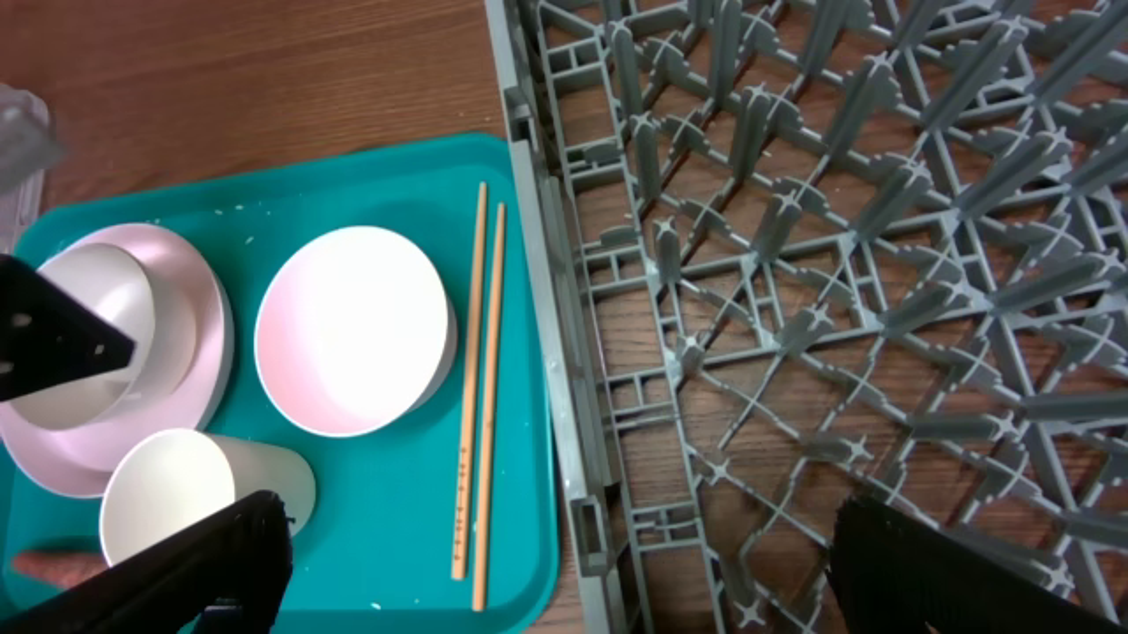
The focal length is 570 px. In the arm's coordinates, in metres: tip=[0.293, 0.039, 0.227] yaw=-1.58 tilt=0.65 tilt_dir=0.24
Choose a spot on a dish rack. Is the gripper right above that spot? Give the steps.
Dish rack: pixel (820, 173)
Where the gripper would land: (638, 457)
Gap right in the picture ≈ 0.107 m
Gap up in the picture ≈ 0.157 m
Picture right, in the arm's axes = (cos(yaw), sin(yaw)) = (cos(-1.58), sin(-1.58)) = (-0.009, -1.000)
Picture up, in the arm's axes = (-sin(yaw), cos(yaw)) = (1.000, -0.009)
Move = gap right × picture right + gap up × picture up = 0.107 × (-0.009, -1.000) + 0.157 × (1.000, -0.009) = (0.156, -0.108) m
Goal = tip + move = (0.293, 0.039) + (0.156, -0.108) = (0.449, -0.069) m
Length of the move = √(0.156² + (-0.108)²) = 0.190 m
Lined up (within 0.02 m)? 0.190 ≥ 0.02, so no
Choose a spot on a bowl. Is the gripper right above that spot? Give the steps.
Bowl: pixel (355, 326)
Where the gripper would land: (638, 457)
Gap right in the picture ≈ -0.176 m
Gap up in the picture ≈ 0.078 m
Picture right, in the arm's axes = (cos(yaw), sin(yaw)) = (cos(-1.58), sin(-1.58)) = (-0.009, -1.000)
Picture up, in the arm's axes = (-sin(yaw), cos(yaw)) = (1.000, -0.009)
Move = gap right × picture right + gap up × picture up = -0.176 × (-0.009, -1.000) + 0.078 × (1.000, -0.009) = (0.080, 0.175) m
Goal = tip + move = (0.293, 0.039) + (0.080, 0.175) = (0.373, 0.214) m
Length of the move = √(0.080² + 0.175²) = 0.192 m
Lined up (within 0.02 m)? 0.192 ≥ 0.02, so no
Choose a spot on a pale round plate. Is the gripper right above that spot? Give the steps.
Pale round plate: pixel (67, 458)
Where the gripper would land: (638, 457)
Gap right in the picture ≈ -0.387 m
Gap up in the picture ≈ -0.007 m
Picture right, in the arm's axes = (cos(yaw), sin(yaw)) = (cos(-1.58), sin(-1.58)) = (-0.009, -1.000)
Picture up, in the arm's axes = (-sin(yaw), cos(yaw)) = (1.000, -0.009)
Move = gap right × picture right + gap up × picture up = -0.387 × (-0.009, -1.000) + (-0.007) × (1.000, -0.009) = (-0.004, 0.387) m
Goal = tip + move = (0.293, 0.039) + (-0.004, 0.387) = (0.289, 0.426) m
Length of the move = √((-0.004)² + 0.387²) = 0.387 m
Lined up (within 0.02 m)? 0.387 ≥ 0.02, so no
